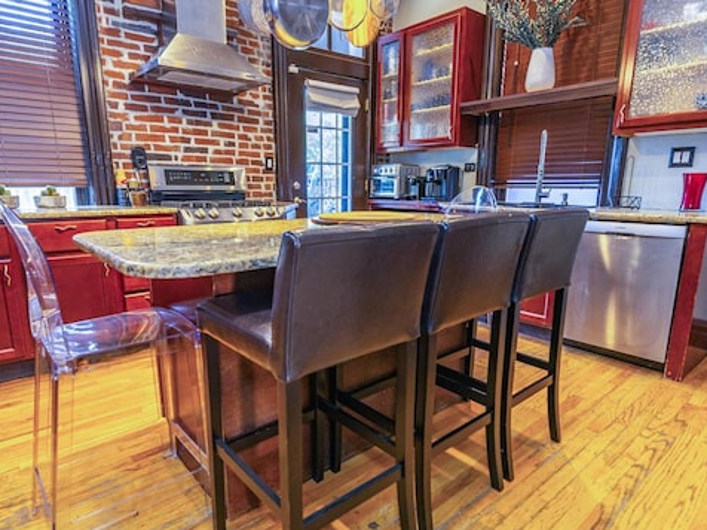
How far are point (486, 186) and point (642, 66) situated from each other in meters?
1.42

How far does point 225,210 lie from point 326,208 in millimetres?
1561

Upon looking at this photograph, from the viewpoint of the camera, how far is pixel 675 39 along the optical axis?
2.54 metres

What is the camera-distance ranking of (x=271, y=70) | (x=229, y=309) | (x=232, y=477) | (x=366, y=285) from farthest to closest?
(x=271, y=70)
(x=232, y=477)
(x=229, y=309)
(x=366, y=285)

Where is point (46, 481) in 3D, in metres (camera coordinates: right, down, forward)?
(-1.05, 0.74, 1.41)

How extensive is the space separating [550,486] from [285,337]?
125 centimetres

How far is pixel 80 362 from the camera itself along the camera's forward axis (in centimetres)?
130

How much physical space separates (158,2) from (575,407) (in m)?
3.64

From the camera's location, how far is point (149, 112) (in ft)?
10.5

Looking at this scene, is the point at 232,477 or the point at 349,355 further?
the point at 232,477

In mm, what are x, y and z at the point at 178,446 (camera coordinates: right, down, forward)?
(-678, 703, 1621)

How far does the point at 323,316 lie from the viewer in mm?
902

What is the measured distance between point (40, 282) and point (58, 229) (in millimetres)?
1475

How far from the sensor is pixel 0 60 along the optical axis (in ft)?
8.62

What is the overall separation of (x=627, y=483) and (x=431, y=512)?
785mm

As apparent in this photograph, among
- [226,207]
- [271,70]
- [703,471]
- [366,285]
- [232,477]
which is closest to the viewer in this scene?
[366,285]

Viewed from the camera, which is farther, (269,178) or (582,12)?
(269,178)

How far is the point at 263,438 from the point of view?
1.31 meters

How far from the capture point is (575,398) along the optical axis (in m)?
2.18

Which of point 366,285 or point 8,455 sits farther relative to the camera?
point 8,455

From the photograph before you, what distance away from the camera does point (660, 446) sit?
178 centimetres

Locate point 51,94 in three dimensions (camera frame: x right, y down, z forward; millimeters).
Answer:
(-1999, -1123, 2810)

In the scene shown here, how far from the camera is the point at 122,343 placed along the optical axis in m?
1.35
